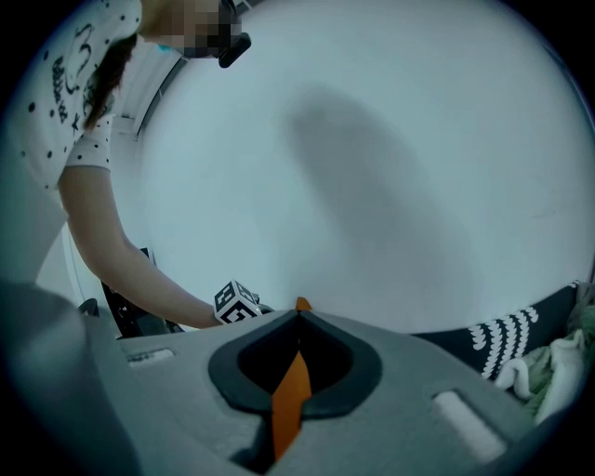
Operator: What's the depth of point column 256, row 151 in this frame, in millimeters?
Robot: The camera is 375mm from point column 256, row 151.
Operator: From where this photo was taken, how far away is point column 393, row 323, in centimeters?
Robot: Approximately 29.2cm.
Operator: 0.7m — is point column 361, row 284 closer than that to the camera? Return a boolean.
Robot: true
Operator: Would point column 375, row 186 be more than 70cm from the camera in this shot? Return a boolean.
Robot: false
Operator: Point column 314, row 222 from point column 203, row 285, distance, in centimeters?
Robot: Looks like 65.6cm.
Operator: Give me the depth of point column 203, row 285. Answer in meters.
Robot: Estimated at 0.616m.
